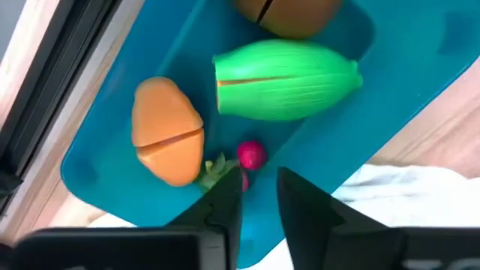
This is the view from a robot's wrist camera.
**Question:** depth from camera for the brown kiwi
[A] 1.0 inches [B] 2.8 inches [C] 1.7 inches [D] 4.7 inches
**Answer:** D

**Question:** Width across the red strawberry, please.
[A] 0.9 inches [B] 1.8 inches
**Answer:** A

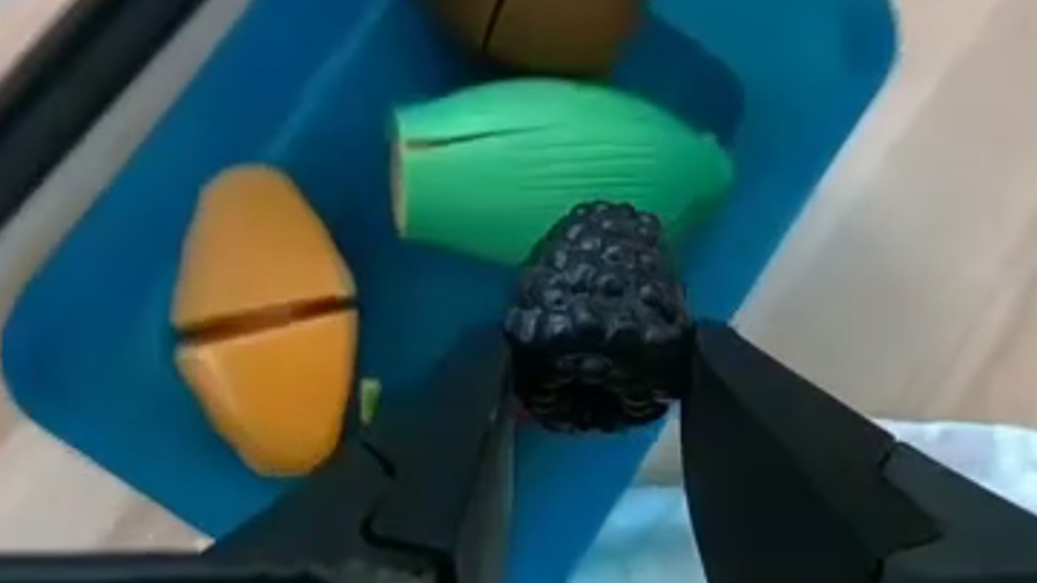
**Question:** depth from camera for the dark berry
[A] 8.3 inches [B] 4.0 inches
**Answer:** B

**Question:** Width across the dark berry, please.
[A] 0.1 inches [B] 0.4 inches [C] 0.2 inches [D] 0.8 inches
**Answer:** D

